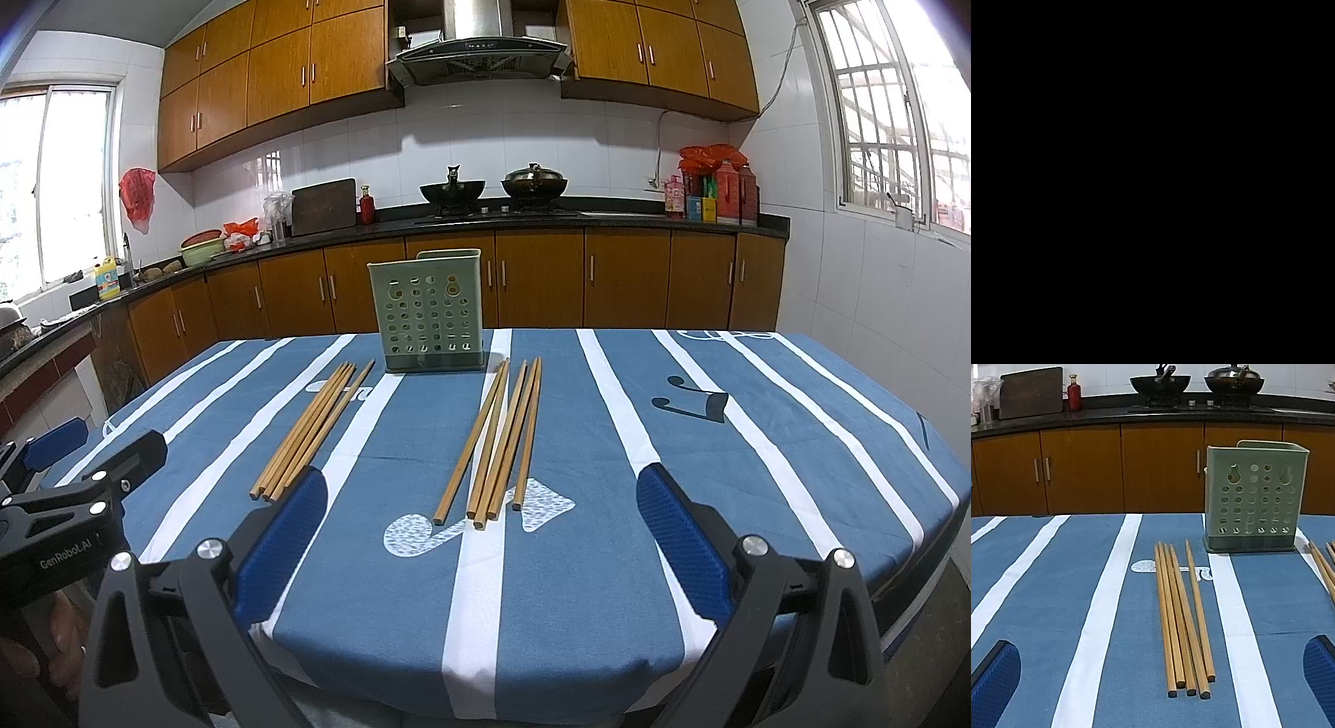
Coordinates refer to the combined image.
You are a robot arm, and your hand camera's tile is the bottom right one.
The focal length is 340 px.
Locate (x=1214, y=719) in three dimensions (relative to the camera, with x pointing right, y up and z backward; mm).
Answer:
(43, -121, -215)

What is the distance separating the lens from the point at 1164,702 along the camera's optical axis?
9.14 inches

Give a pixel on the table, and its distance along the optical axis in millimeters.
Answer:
[998, 627], 313 millimeters

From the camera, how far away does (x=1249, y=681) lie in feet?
0.810

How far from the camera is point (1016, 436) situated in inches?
57.88

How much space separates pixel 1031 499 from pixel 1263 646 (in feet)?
5.004

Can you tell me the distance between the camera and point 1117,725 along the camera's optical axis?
21.3 cm

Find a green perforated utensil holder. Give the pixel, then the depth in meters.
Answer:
[1254,497], 0.425 meters

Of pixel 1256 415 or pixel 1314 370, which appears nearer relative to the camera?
pixel 1256 415

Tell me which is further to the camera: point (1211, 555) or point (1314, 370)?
point (1314, 370)

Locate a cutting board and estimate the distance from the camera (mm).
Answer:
(1031, 392), 1855 mm

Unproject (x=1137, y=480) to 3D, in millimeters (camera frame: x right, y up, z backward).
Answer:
(-71, 307, -1570)

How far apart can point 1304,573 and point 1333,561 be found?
0.060 m

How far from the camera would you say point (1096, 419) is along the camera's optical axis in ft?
4.767

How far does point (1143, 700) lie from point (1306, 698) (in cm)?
12.4

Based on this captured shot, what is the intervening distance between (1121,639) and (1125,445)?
1.323 metres

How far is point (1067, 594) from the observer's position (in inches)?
14.61

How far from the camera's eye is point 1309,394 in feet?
6.219

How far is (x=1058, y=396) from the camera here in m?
1.878
